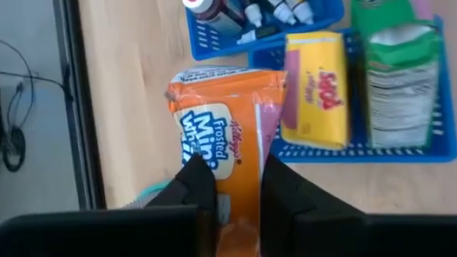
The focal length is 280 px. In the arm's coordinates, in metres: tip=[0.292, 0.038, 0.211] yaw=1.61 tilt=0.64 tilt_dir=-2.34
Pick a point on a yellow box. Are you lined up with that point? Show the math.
Yellow box: pixel (316, 115)
Spot straight below the gripper: (231, 153)
Offset right in the picture ~ 0.023 m
Offset up in the picture ~ 0.019 m
Picture right, in the arm's axes = (cos(yaw), sin(yaw)) = (cos(1.61), sin(1.61)) = (-0.039, 0.999)
Picture up, in the arm's axes = (-sin(yaw), cos(yaw)) = (-0.999, -0.039)
Move = offset right * picture right + offset up * picture up = 0.023 * (-0.039, 0.999) + 0.019 * (-0.999, -0.039) = (-0.020, 0.022) m
Goal = tip + move = (0.292, 0.038) + (-0.020, 0.022) = (0.272, 0.060) m
Length of the move = sqrt((-0.020)**2 + 0.022**2) = 0.030 m
Lined up (within 0.02 m)? 0.030 >= 0.02, so no
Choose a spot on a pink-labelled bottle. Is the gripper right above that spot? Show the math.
Pink-labelled bottle: pixel (215, 11)
Spot straight below the gripper: (231, 153)
Offset right in the picture ~ -0.071 m
Offset up in the picture ~ 0.127 m
Picture right, in the arm's axes = (cos(yaw), sin(yaw)) = (cos(1.61), sin(1.61)) = (-0.039, 0.999)
Picture up, in the arm's axes = (-sin(yaw), cos(yaw)) = (-0.999, -0.039)
Move = offset right * picture right + offset up * picture up = -0.071 * (-0.039, 0.999) + 0.127 * (-0.999, -0.039) = (-0.124, -0.076) m
Goal = tip + move = (0.292, 0.038) + (-0.124, -0.076) = (0.168, -0.038) m
Length of the move = sqrt((-0.124)**2 + (-0.076)**2) = 0.145 m
Lined up (within 0.02 m)? 0.145 >= 0.02, so no
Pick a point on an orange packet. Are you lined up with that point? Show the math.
Orange packet: pixel (225, 98)
Spot straight below the gripper: (231, 153)
Offset right in the picture ~ 0.008 m (measured parallel to the ground, though from here the point appears left of the landing spot)
Offset up in the picture ~ 0.019 m
Picture right, in the arm's axes = (cos(yaw), sin(yaw)) = (cos(1.61), sin(1.61)) = (-0.039, 0.999)
Picture up, in the arm's axes = (-sin(yaw), cos(yaw)) = (-0.999, -0.039)
Move = offset right * picture right + offset up * picture up = 0.008 * (-0.039, 0.999) + 0.019 * (-0.999, -0.039) = (-0.019, 0.007) m
Goal = tip + move = (0.292, 0.038) + (-0.019, 0.007) = (0.273, 0.045) m
Length of the move = sqrt((-0.019)**2 + 0.007**2) = 0.02025 m
Lined up (within 0.02 m)? 0.02025 >= 0.02, so no
